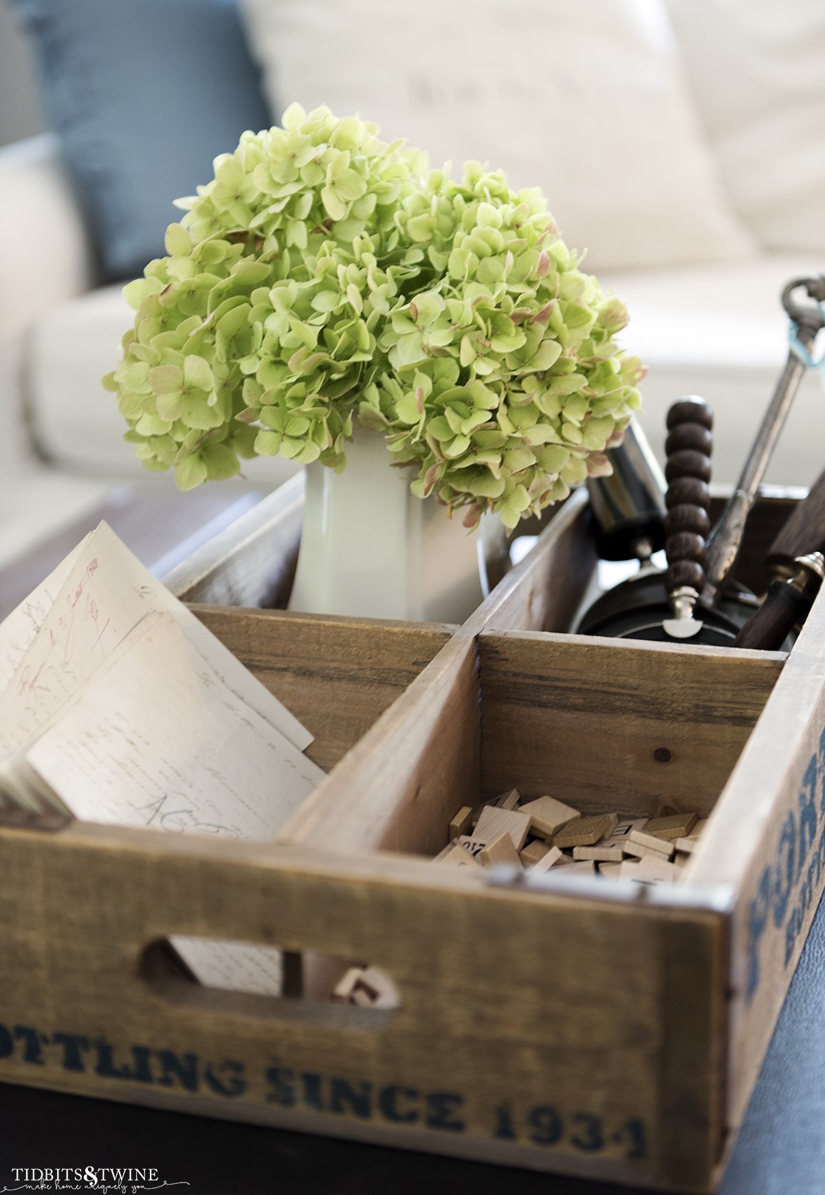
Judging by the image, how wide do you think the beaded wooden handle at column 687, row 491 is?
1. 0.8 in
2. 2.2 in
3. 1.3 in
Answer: 1. 0.8 in
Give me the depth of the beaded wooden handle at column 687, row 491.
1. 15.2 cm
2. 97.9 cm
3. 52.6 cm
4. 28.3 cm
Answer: 2. 97.9 cm
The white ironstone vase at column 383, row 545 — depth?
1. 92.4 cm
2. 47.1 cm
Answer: 1. 92.4 cm
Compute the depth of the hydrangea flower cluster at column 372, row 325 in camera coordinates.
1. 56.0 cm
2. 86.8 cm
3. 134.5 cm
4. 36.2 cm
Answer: 2. 86.8 cm
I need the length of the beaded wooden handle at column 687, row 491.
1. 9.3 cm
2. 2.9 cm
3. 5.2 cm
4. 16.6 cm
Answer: 1. 9.3 cm
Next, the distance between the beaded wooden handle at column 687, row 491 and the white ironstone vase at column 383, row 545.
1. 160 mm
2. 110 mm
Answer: 1. 160 mm
